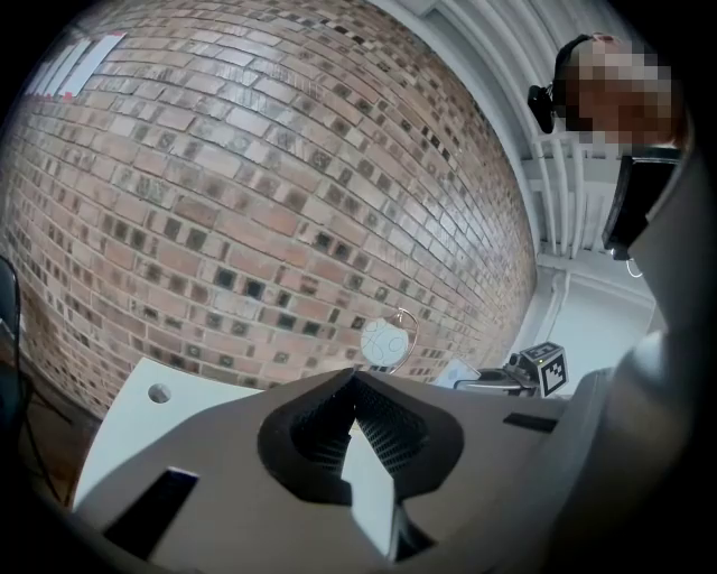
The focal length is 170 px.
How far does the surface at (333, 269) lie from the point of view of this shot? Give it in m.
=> 0.47m
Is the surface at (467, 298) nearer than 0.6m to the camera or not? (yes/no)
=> no
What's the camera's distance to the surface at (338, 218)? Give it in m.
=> 0.43m
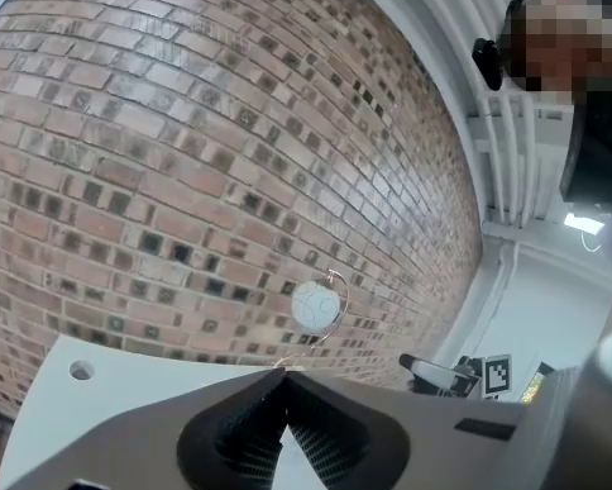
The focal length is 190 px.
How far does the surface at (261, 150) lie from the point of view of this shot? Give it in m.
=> 0.46m
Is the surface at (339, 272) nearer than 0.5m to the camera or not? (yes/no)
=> no
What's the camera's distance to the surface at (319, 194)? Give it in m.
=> 0.59m
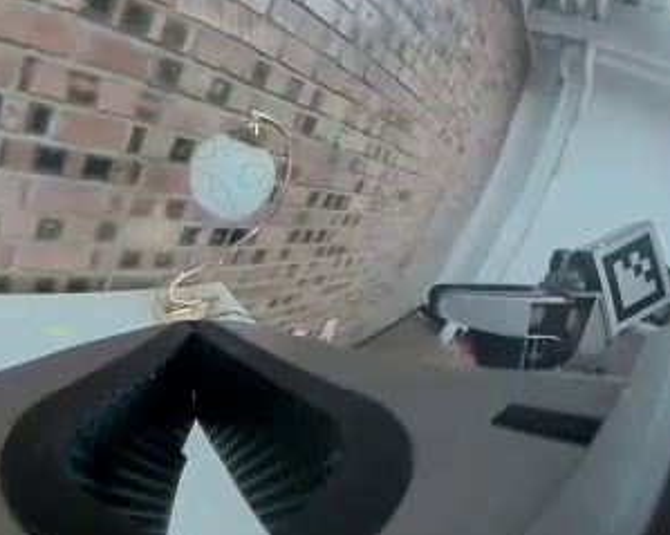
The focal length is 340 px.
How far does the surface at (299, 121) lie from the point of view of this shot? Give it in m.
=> 0.72m
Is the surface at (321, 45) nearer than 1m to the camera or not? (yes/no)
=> yes
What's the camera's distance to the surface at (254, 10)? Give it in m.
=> 0.46m
